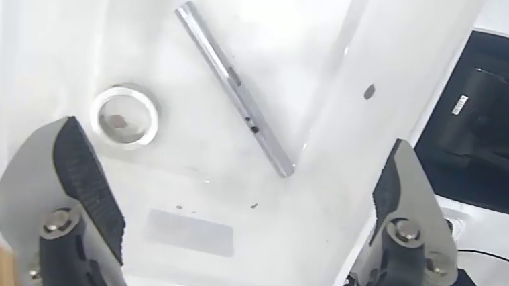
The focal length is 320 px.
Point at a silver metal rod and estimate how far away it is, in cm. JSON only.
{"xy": [187, 14], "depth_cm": 21.6}
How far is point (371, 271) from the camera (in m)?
0.08
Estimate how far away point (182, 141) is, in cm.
25.7
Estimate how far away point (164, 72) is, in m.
0.23
